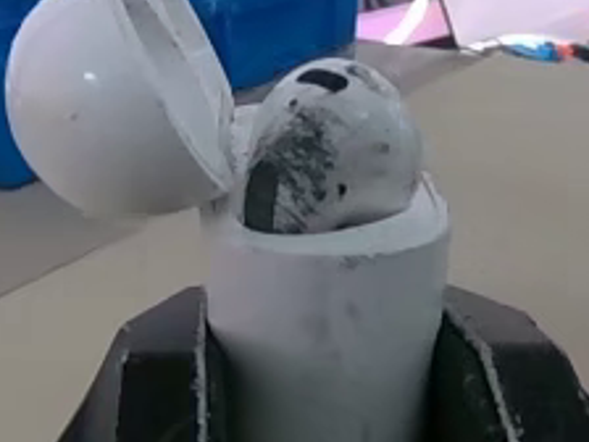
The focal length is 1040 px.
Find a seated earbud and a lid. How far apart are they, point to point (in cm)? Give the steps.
Seated earbud: at (324, 143), depth ≈ 7.8 cm
Lid: at (119, 77), depth ≈ 7.3 cm
Difference across the image ≈ 1.5 cm
Depth difference = 7.8 − 7.3 = 0.5 cm
Straight-line distance = √(difference across the image² + depth difference²) = √(1.5² + 0.5²) = 1.6 cm
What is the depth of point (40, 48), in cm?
7.6
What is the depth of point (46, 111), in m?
0.075
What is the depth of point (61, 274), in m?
0.378
